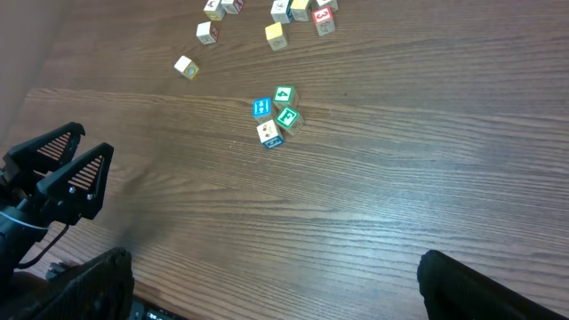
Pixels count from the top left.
### Point column 181, row 248 — depth?
Options: 0.470 m | 0.262 m
0.470 m

### If you stretched a string from point column 238, row 211 straight to point column 321, row 77, how long would it be?
Options: 0.385 m | 0.256 m
0.256 m

### At what distance from the camera does point column 492, row 252 appear?
Options: 0.325 m | 0.200 m
0.325 m

### How far would I have to move to get from point column 181, row 248 to point column 246, row 44 in a straight line?
Options: 0.764 m | 0.392 m
0.392 m

### Which one is more in the foreground, point column 17, row 89 or point column 238, row 211?
Options: point column 17, row 89 | point column 238, row 211
point column 238, row 211

### Now determine: point column 246, row 44 or point column 460, row 288, which is farther from the camera?
Options: point column 460, row 288 | point column 246, row 44
point column 246, row 44

### What distance separates point column 321, row 77 from the camera?
Options: 0.820 m | 0.479 m | 1.404 m
0.479 m

### Not the pixel distance, the real one: how far is point column 460, row 288 from point column 17, row 89?
Options: 5.078 m | 2.379 m | 1.114 m
1.114 m

